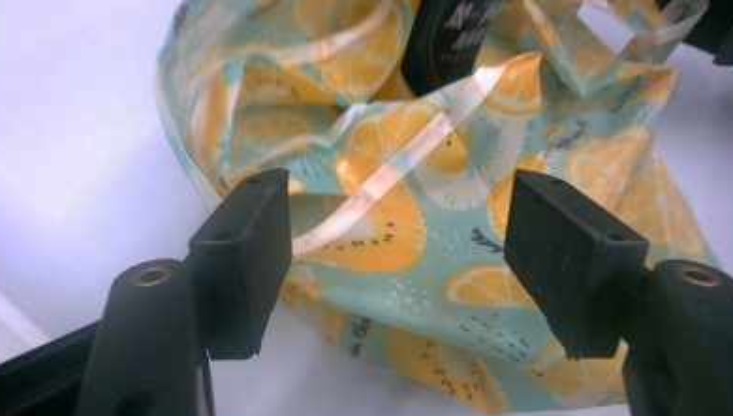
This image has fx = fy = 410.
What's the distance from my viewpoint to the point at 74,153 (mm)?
About 197 millimetres from the camera.
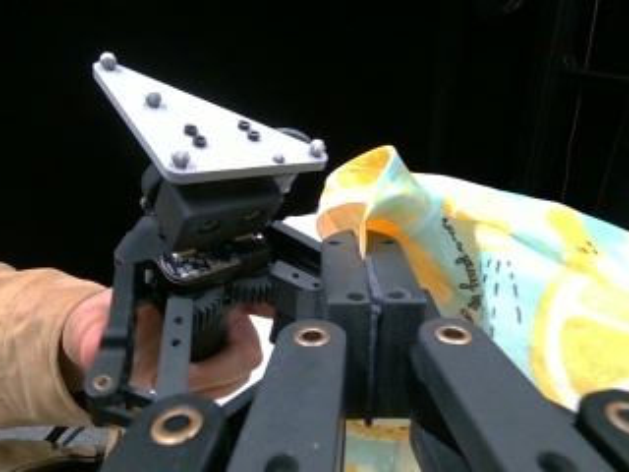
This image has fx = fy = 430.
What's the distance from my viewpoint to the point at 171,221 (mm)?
About 162 millimetres from the camera.
